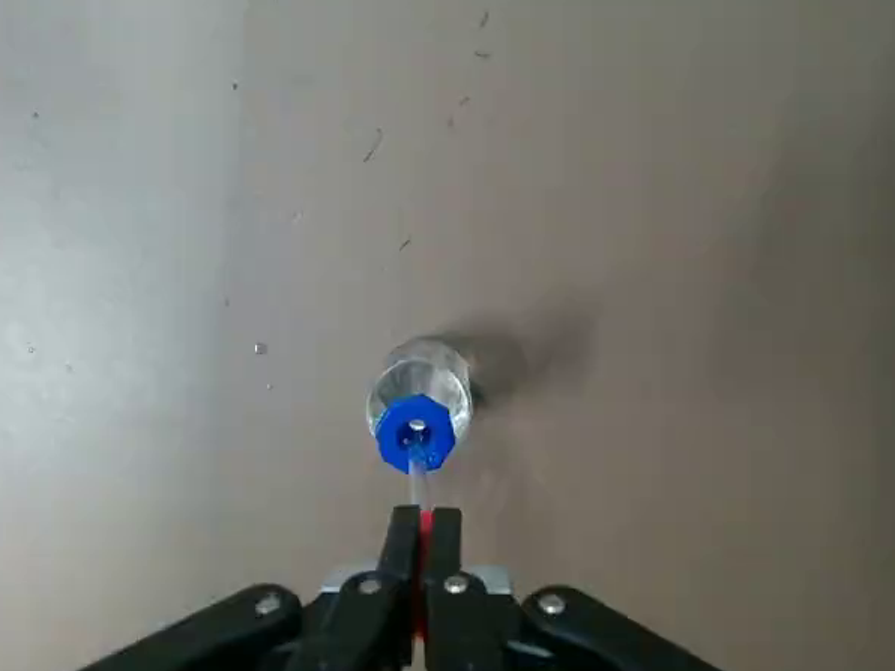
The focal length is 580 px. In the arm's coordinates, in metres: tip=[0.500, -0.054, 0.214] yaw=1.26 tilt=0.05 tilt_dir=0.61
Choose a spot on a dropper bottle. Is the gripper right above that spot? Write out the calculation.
Dropper bottle: at (418, 398)
Where the gripper would land: (434, 420)
Error right in the image ≈ -0.007 m
Error up in the image ≈ 0.009 m
Image right, in the arm's axes = (cos(yaw), sin(yaw)) = (cos(1.26), sin(1.26)) = (0.306, 0.952)
Image up, in the arm's axes = (-sin(yaw), cos(yaw)) = (-0.952, 0.306)
Move = error right * image right + error up * image up = -0.007 * (0.306, 0.952) + 0.009 * (-0.952, 0.306) = (-0.011, -0.004) m
Target = tip + move = (0.500, -0.054) + (-0.011, -0.004) = (0.489, -0.058) m
Distance to move = sqrt((-0.011)^2 + (-0.004)^2) = 0.012 m
Lined up (within 0.02 m)? 0.012 < 0.02, so yes
